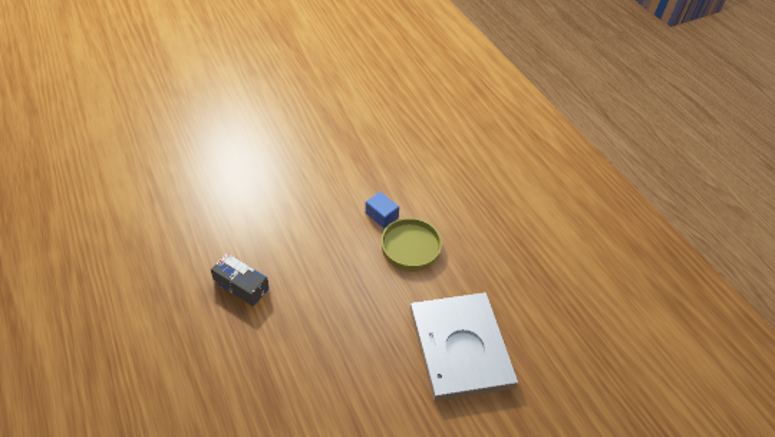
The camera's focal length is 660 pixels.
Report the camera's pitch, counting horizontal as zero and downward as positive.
50 degrees.

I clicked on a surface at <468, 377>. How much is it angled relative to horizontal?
0 degrees.

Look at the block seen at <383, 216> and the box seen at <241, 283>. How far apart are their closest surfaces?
16 centimeters.

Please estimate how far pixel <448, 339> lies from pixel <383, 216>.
17 centimeters.

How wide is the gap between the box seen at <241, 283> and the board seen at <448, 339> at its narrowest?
16 centimeters.

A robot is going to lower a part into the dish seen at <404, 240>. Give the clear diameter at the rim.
7 centimeters.

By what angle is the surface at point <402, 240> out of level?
0 degrees.

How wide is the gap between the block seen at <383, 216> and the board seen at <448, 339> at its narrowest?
12 centimeters.

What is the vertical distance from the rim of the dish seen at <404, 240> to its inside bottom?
1 centimeter.

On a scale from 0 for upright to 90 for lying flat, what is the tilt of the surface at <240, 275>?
90 degrees.

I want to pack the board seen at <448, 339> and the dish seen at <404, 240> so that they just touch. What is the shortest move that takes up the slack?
5 centimeters.

